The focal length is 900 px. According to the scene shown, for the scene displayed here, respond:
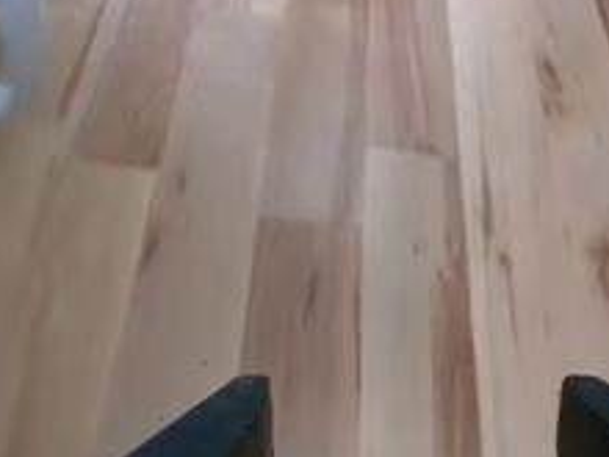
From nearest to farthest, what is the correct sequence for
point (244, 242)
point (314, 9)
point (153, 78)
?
point (244, 242) → point (153, 78) → point (314, 9)

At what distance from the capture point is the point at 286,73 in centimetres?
43.6

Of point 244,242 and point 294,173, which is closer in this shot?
point 244,242

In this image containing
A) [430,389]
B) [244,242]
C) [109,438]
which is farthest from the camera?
[244,242]

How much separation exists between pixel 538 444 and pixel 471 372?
0.036 metres

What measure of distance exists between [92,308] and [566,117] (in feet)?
0.811

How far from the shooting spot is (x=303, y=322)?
33.9 centimetres

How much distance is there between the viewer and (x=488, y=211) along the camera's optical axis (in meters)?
0.389

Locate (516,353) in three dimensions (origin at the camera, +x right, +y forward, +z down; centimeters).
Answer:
(8.2, 34.0, 4.8)

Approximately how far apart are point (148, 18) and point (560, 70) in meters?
0.212

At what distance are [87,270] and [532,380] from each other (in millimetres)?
174

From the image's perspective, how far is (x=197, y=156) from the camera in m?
0.391

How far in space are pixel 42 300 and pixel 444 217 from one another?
0.167m

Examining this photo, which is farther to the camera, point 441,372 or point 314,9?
point 314,9

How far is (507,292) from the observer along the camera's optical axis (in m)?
0.360

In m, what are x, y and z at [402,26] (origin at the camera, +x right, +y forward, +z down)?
(0.052, 0.473, -0.106)

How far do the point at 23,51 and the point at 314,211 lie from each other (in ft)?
0.465

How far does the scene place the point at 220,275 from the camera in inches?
13.73

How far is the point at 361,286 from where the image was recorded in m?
0.354

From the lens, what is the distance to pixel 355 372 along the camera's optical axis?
32.6 cm

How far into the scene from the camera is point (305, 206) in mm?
379

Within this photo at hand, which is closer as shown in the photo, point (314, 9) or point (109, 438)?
point (109, 438)

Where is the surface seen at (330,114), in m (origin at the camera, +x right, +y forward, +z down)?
(0.013, 0.419, -0.052)
